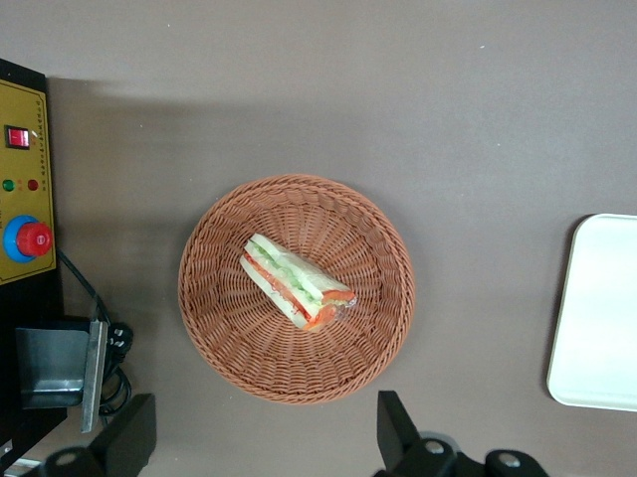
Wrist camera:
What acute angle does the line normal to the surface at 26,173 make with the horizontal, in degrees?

4°

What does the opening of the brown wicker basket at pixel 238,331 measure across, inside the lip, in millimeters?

272 mm

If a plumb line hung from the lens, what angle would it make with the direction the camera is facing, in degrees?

9°

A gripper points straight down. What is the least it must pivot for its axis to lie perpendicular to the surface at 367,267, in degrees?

7°

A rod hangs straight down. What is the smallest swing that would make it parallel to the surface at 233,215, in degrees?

29°

